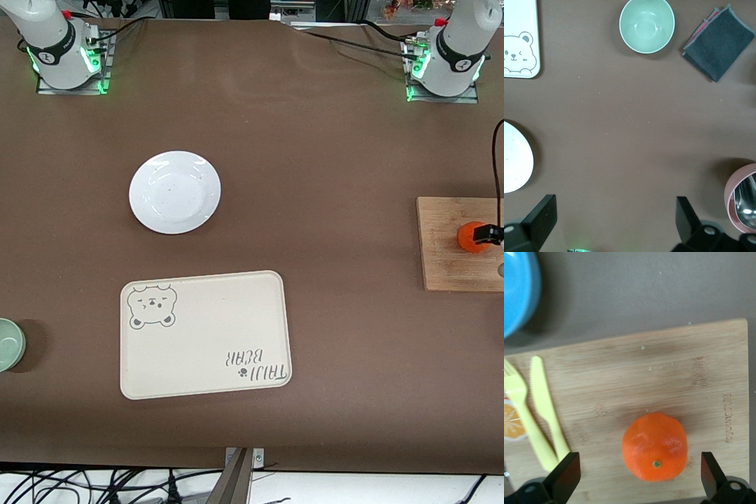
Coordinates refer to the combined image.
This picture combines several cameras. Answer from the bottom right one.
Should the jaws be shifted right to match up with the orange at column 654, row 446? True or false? True
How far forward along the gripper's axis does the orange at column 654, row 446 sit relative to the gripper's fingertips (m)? Roughly 0.036 meters
